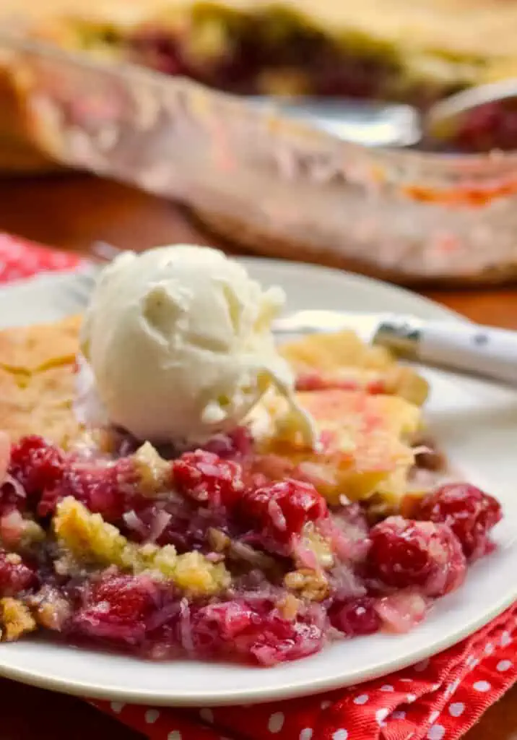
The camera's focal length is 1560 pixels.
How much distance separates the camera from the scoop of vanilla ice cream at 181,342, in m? 0.357 m.
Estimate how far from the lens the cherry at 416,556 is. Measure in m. 0.330 m.
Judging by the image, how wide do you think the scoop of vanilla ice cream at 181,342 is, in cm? 4.8 cm.
